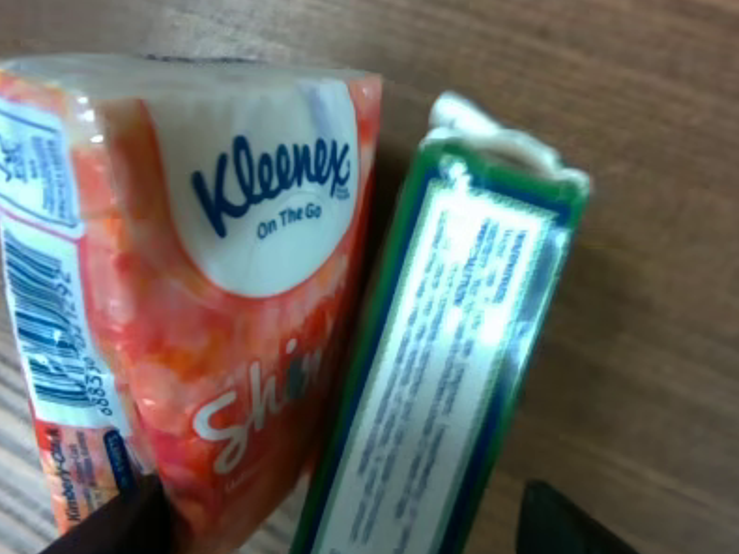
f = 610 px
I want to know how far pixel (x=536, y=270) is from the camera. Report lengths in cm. 8.3 cm.
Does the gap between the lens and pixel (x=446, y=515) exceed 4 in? No.
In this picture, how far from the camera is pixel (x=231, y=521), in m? 0.086 m.
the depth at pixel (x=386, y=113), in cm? 12.0 cm.
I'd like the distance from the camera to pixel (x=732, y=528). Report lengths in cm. 10.9 cm.
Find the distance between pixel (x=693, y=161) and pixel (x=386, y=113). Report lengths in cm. 5.6 cm.
